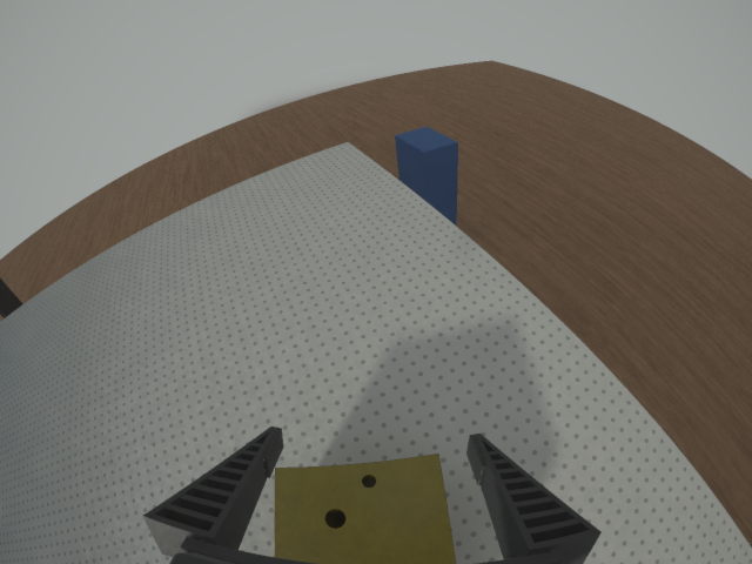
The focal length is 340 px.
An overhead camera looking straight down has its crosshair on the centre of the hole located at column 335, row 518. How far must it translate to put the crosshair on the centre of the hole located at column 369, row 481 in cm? 3.0 centimeters
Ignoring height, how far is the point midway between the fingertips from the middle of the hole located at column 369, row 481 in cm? 1.5 centimeters
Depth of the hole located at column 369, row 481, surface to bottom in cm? 1.4 centimeters
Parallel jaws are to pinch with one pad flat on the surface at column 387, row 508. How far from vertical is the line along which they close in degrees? 0 degrees
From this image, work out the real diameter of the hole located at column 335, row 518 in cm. 1.2 centimeters
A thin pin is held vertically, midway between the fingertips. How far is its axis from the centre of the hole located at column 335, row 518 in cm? 4.5 centimeters
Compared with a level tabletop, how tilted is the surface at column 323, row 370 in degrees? 0 degrees
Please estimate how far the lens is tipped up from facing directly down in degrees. 44 degrees
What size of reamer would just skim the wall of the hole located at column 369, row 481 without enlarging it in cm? 0.8 centimeters
